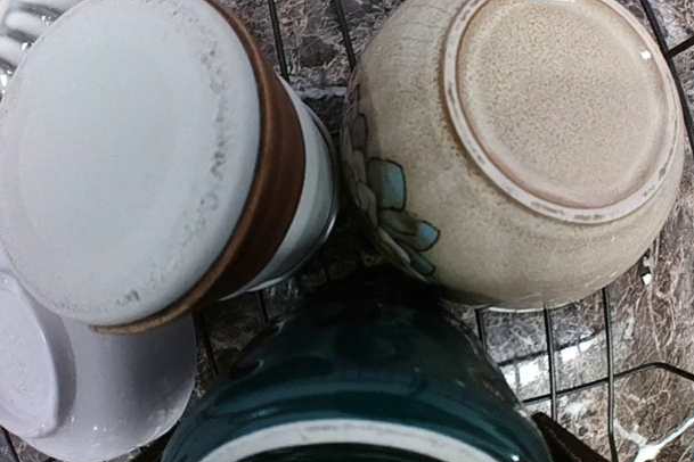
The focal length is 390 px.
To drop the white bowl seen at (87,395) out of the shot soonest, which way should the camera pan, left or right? right
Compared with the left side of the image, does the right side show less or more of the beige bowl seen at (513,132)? more
